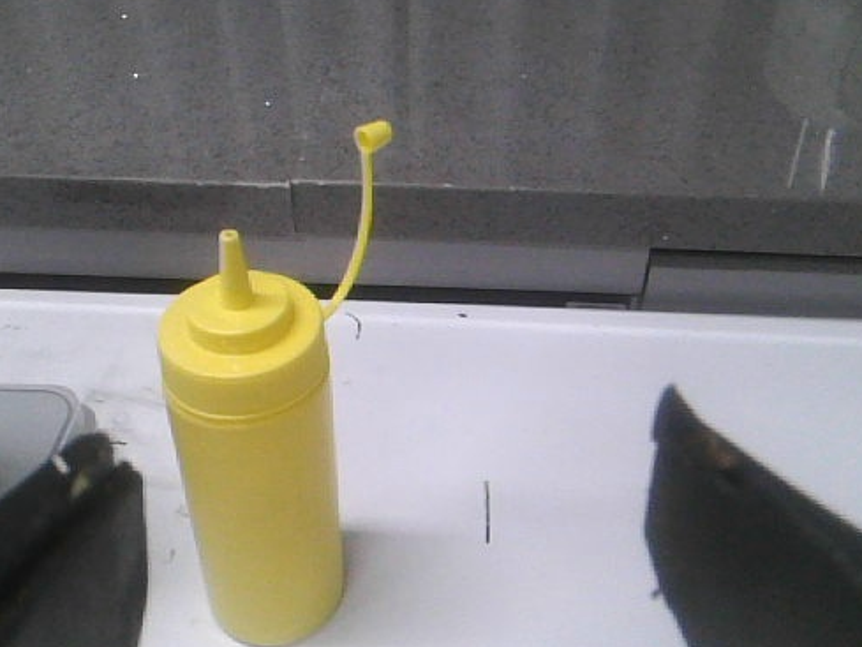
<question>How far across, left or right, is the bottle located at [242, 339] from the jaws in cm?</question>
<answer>Left 4.8 centimetres</answer>
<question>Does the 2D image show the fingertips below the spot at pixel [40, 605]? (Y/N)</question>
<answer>N</answer>
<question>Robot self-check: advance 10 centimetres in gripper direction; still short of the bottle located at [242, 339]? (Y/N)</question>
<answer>Y</answer>
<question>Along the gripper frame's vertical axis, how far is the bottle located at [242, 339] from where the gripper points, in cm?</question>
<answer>Down 6.0 centimetres</answer>
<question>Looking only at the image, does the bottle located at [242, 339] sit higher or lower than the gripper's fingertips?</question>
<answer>Higher</answer>
